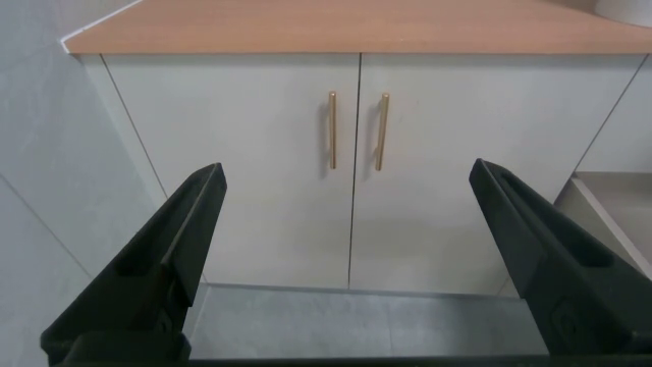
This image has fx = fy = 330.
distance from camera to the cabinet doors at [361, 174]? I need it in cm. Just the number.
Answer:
62.2
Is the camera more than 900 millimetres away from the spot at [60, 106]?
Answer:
No
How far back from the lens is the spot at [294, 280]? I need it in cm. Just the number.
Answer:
89.2
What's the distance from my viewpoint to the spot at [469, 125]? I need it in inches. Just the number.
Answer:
21.0
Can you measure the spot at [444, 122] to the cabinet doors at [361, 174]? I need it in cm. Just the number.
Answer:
17.5
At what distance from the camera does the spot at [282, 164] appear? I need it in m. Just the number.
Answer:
0.615
